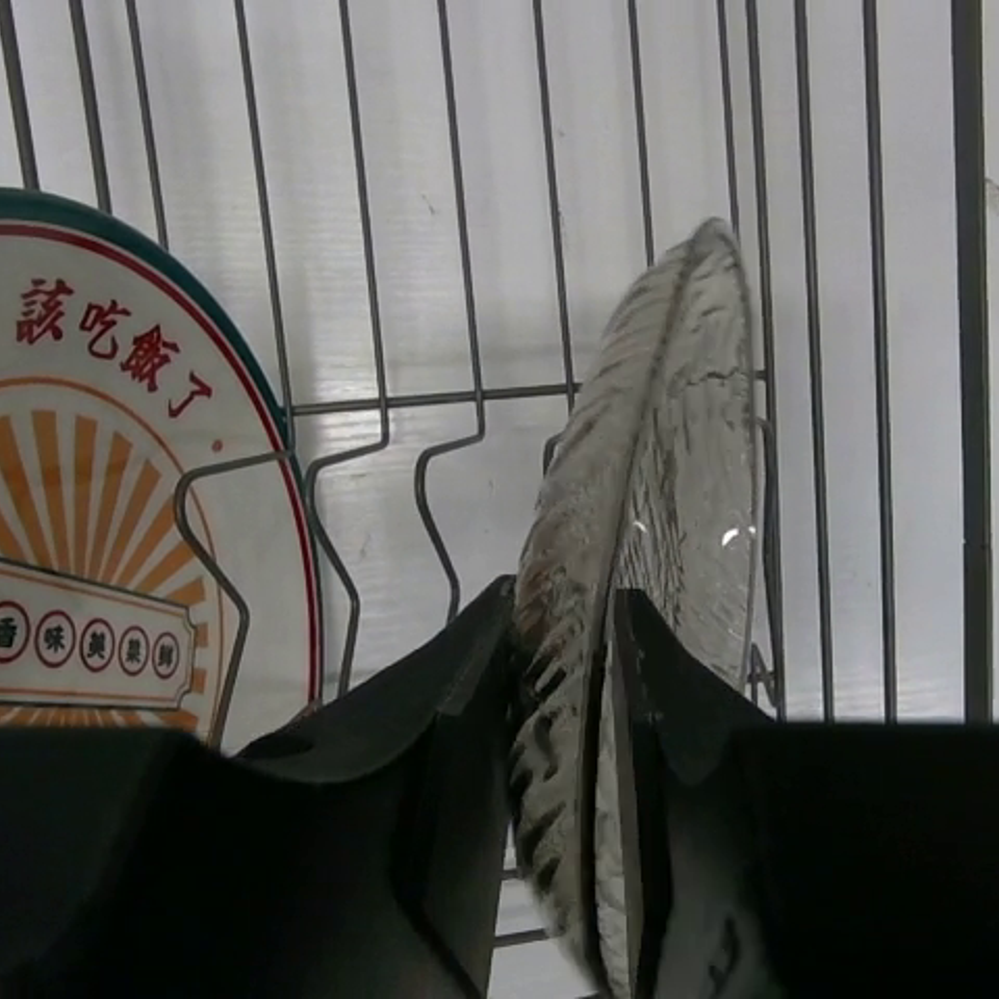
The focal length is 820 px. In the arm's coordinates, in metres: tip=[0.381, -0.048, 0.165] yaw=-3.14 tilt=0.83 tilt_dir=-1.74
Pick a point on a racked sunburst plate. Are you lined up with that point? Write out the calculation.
Racked sunburst plate: pixel (80, 523)
Spot straight below the gripper: (565, 598)
Gap right in the picture ≈ -0.105 m
Gap up in the picture ≈ 0.009 m
Picture right, in the arm's axes = (cos(yaw), sin(yaw)) = (cos(-3.14), sin(-3.14)) = (-1.000, -0.002)
Picture up, in the arm's axes = (-sin(yaw), cos(yaw)) = (0.002, -1.000)
Move = gap right × picture right + gap up × picture up = -0.105 × (-1.000, -0.002) + 0.009 × (0.002, -1.000) = (0.105, -0.009) m
Goal = tip + move = (0.381, -0.048) + (0.105, -0.009) = (0.486, -0.057) m
Length of the move = √(0.105² + (-0.009)²) = 0.105 m
Lined up (within 0.02 m)? 0.105 ≥ 0.02, so no
